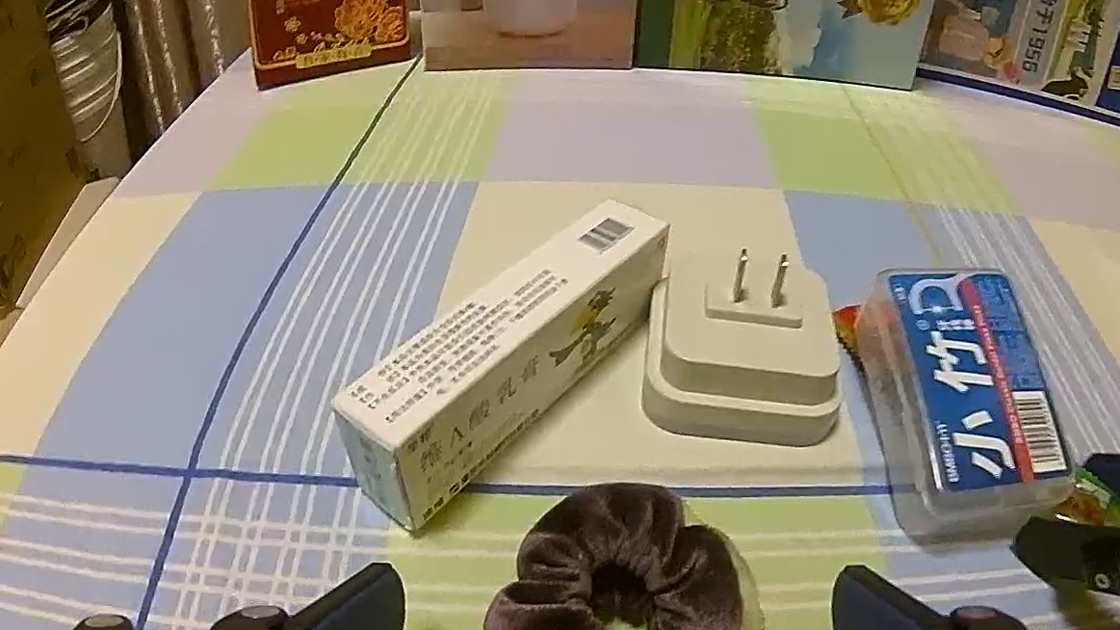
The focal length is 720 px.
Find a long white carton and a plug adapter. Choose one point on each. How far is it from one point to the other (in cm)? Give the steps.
Long white carton: pixel (458, 389), depth ≈ 18.0 cm
Plug adapter: pixel (742, 358), depth ≈ 21.0 cm
Gap across the image ≈ 7.8 cm
Depth gap = 21.0 - 18.0 = 3.0 cm
Total distance = √(gap across the image² + depth gap²) = √(7.8² + 3.0²) = 8.4 cm
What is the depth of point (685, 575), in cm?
15.4
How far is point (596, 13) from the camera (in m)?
0.394
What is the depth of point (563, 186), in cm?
31.9
